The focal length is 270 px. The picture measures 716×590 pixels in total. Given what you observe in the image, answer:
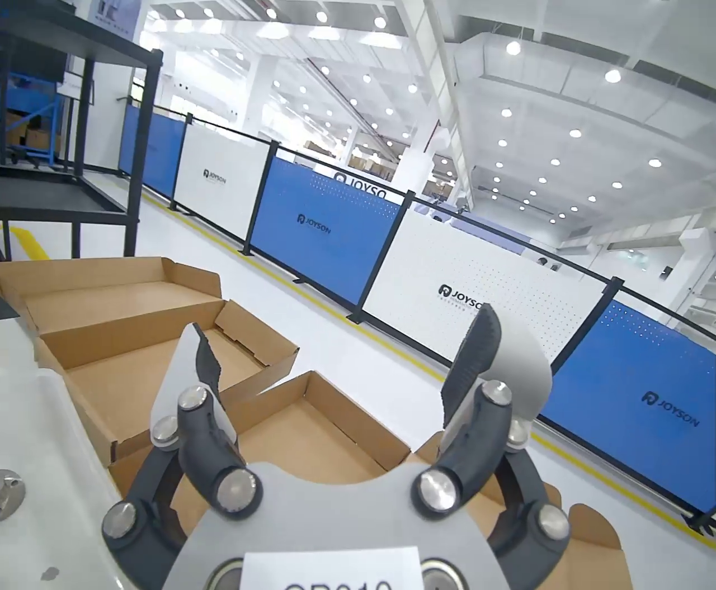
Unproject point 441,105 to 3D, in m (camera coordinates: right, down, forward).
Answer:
(1.386, -2.746, 3.647)

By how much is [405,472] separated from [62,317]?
590 mm

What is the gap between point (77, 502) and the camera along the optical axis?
0.25m

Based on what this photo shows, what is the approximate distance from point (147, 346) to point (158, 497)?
500 mm

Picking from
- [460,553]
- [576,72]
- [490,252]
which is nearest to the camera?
[460,553]

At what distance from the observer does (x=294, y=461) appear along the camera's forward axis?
379 mm

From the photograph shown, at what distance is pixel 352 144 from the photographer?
5.98 meters

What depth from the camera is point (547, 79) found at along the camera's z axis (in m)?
3.11

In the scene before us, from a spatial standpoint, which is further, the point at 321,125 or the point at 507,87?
the point at 321,125

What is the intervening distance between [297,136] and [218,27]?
2325 mm

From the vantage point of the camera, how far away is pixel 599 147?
3.75 meters

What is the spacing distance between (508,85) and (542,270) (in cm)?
359.6

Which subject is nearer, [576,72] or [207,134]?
[207,134]

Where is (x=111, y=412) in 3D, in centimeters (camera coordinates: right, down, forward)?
(-30.4, 15.0, 34.5)

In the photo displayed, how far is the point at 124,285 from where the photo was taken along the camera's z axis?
0.59 meters

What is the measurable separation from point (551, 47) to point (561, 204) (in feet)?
13.66

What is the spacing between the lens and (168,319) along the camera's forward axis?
19.42 inches

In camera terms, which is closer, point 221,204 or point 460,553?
point 460,553

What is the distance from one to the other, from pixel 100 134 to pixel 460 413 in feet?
13.05

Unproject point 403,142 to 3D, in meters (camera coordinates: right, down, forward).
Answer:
(1.335, -3.548, 5.967)

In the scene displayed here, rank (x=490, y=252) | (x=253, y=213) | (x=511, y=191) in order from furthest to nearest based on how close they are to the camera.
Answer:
(x=511, y=191)
(x=253, y=213)
(x=490, y=252)

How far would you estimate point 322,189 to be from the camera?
1974 mm

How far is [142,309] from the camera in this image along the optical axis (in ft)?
1.68
